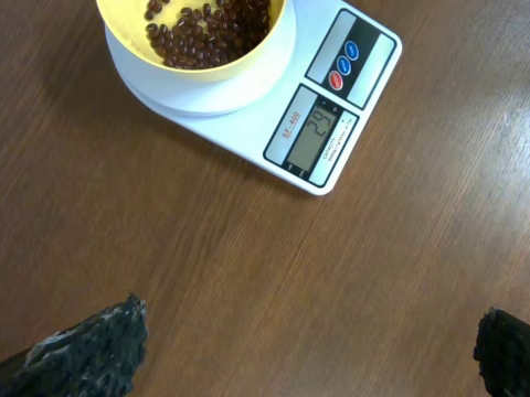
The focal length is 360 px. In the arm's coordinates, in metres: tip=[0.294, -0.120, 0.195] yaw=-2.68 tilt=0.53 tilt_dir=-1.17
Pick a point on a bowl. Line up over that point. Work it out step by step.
Bowl: pixel (241, 68)
Where the gripper would land: (307, 258)
Gap right in the image ~ -0.046 m
Gap up in the image ~ 0.131 m
Image right, in the arm's axes = (cos(yaw), sin(yaw)) = (cos(-2.68), sin(-2.68)) = (-0.895, -0.445)
Image up, in the arm's axes = (-sin(yaw), cos(yaw)) = (0.445, -0.895)
Move = gap right * image right + gap up * image up = -0.046 * (-0.895, -0.445) + 0.131 * (0.445, -0.895) = (0.099, -0.097) m
Target = tip + move = (0.294, -0.120) + (0.099, -0.097) = (0.393, -0.217) m
Length of the move = sqrt(0.099**2 + (-0.097)**2) = 0.139 m
Already lined up (within 0.02 m)? 0.139 >= 0.02, so no
